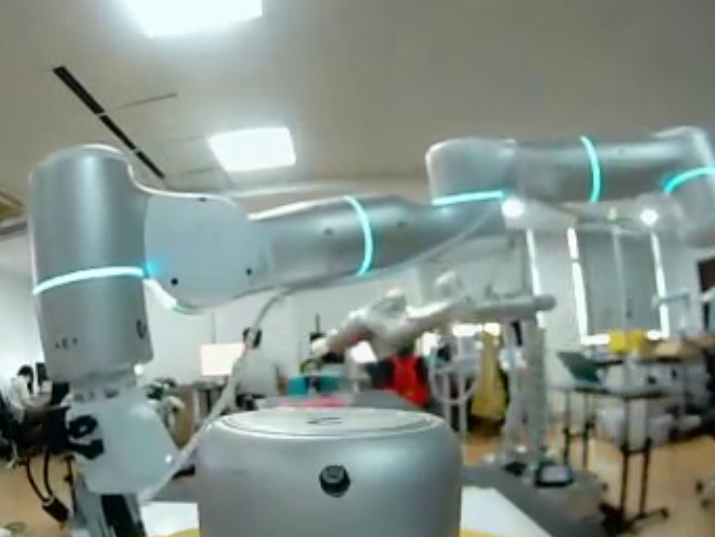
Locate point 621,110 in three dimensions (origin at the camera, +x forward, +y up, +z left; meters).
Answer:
(2.822, 1.290, -1.994)

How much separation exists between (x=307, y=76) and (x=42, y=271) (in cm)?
254.9

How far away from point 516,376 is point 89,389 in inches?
90.33

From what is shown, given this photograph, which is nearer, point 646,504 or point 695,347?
point 646,504

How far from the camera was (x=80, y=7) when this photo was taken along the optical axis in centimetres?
152.7

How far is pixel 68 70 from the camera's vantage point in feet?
6.326

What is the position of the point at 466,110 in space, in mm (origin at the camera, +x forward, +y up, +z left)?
(3022, 1166, -782)

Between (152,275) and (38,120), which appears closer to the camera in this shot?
(152,275)

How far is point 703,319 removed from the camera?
4223 millimetres

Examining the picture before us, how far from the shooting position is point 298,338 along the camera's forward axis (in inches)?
180.75

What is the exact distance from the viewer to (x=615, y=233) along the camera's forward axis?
4411mm

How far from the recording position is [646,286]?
429.2 centimetres

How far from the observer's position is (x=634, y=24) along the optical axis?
1.881 m

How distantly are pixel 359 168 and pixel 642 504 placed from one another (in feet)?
11.159

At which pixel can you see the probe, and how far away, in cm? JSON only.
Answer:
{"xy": [330, 535], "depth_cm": 6.3}

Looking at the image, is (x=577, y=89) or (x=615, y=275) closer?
(x=577, y=89)

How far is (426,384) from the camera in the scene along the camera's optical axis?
14.004 ft

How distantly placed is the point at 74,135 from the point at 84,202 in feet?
9.948
